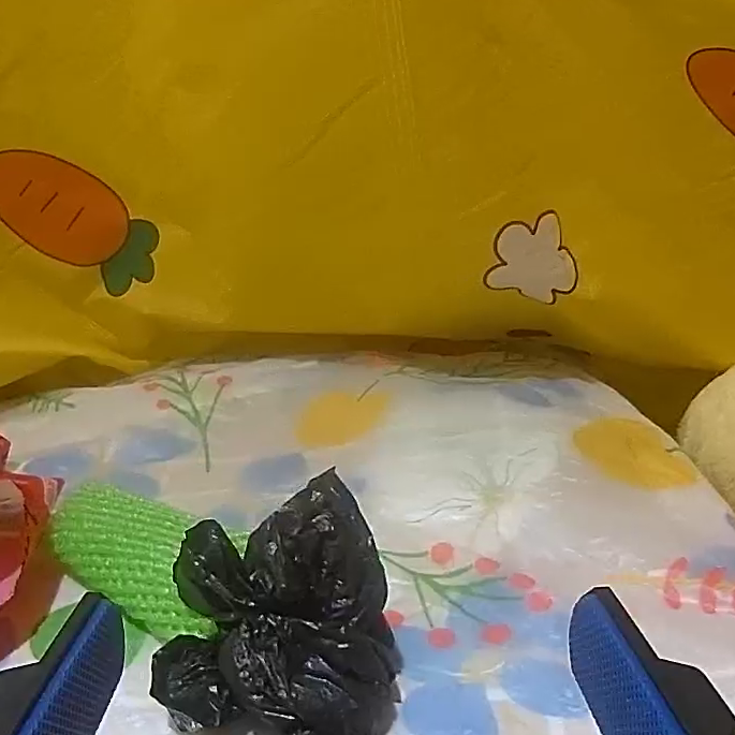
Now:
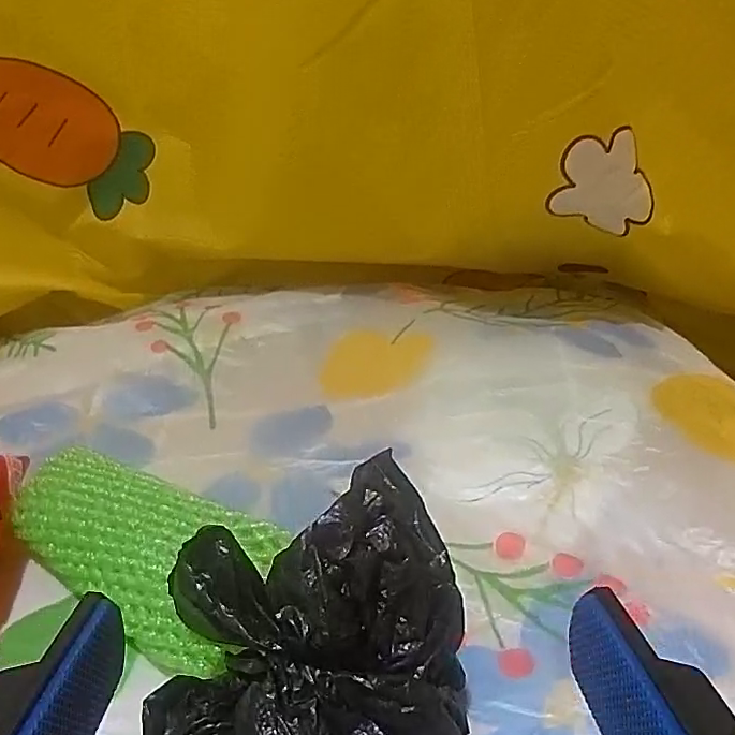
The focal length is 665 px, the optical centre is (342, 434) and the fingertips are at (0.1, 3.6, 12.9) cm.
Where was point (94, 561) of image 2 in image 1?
[114, 564]
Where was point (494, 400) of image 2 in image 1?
[438, 444]
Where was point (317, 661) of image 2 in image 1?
[279, 610]
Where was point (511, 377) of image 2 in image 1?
[454, 425]
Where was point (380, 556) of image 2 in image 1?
[322, 535]
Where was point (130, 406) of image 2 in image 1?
[138, 453]
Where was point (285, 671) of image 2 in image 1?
[256, 619]
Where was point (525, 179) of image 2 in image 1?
[465, 260]
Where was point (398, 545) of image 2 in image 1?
[335, 528]
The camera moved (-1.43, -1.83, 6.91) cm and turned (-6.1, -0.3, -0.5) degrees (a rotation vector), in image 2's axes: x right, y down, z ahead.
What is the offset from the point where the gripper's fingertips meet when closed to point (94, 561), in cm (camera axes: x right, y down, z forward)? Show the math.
Same point in image 1: (114, 564)
Lens distortion: significant, but it mostly cancels in the depth
With the camera's turn undone = (114, 564) rotated by (6.1, 0.3, 0.5) degrees = (120, 490)
Disparity in y = 490 - 561 = -71 px
Pixels from centre = 490 - 434 = 56 px
Depth = (focal length * move down - pixels from centre * move ahead) / disparity = (665 * (-1.83) - 56 * 6.91) / (-71) = (-1216.95 - 386.96) / (-71) = -1603.91 / (-71) = 22.6 cm
Right of the camera: about -9.0 cm
Down from the camera: about 4.6 cm
From the fingertips = (right, down, depth) - fingertips = (-9.0, 4.6, 22.6) - (0.1, 3.6, 12.9) = (-9.1, 1.0, 9.7) cm
Between the fingers? no
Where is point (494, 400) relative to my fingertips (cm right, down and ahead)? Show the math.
Same point in image 1: (438, 444)
Lens distortion: small
With the camera's turn undone = (438, 444) rotated by (6.1, 0.3, 0.5) degrees = (442, 374)
Disparity in x = 442 - 494 = -52 px
Pixels from centre = 442 - 342 = 100 px
Depth = (focal length * move right - pixels from centre * move ahead) / disparity = (665 * (-1.43) - 100 * 6.91) / (-52) = (-950.95 - 691) / (-52) = -1641.95 / (-52) = 31.6 cm
Right of the camera = (x - centre x) * depth / focal length = (494 - 342) * 31.6 / 665 = 7.2 cm
Down from the camera = (y - centre y) * depth / focal length = (400 - 434) * 31.6 / 665 = -1.6 cm
From the fingertips = (right, down, depth) - fingertips = (7.2, -1.6, 31.6) - (0.1, 3.6, 12.9) = (7.1, -5.2, 18.7) cm
Between the fingers? no
